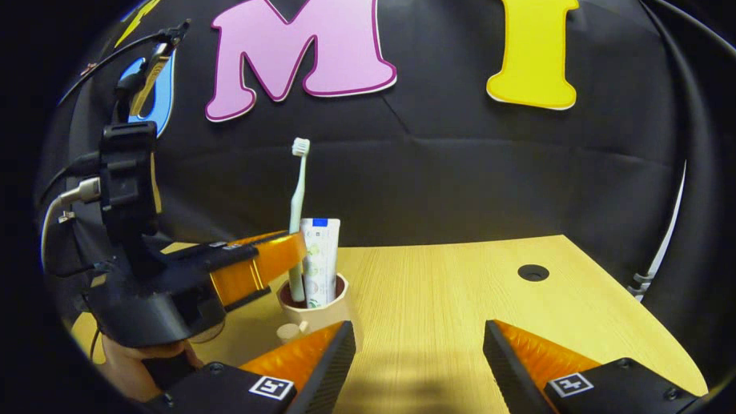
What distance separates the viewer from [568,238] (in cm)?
44.7

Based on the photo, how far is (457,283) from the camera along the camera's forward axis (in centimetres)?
37.1

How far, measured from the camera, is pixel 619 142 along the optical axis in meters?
0.303

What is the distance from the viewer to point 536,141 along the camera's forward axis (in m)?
0.368

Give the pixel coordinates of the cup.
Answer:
[315,307]

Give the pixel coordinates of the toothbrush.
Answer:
(297, 221)

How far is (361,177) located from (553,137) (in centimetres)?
36.3

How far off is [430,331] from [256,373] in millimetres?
249

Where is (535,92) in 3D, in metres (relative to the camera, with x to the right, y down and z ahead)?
(0.267, -0.224, 0.321)

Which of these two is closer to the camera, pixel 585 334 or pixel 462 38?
pixel 585 334

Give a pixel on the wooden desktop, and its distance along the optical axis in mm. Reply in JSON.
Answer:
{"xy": [447, 316], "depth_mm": 297}

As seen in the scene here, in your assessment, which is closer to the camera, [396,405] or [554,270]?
[396,405]

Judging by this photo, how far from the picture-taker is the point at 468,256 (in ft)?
1.475

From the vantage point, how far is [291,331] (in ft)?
0.634

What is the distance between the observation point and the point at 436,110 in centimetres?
38.0

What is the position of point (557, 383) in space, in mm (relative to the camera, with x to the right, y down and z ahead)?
(61, 71, 49)

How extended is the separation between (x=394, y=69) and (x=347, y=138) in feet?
0.507

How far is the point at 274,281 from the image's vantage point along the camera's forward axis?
451 mm

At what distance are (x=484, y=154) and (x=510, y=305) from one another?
28.6 centimetres

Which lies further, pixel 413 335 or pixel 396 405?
pixel 413 335

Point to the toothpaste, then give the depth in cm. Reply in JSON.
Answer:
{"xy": [320, 260], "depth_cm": 27.3}
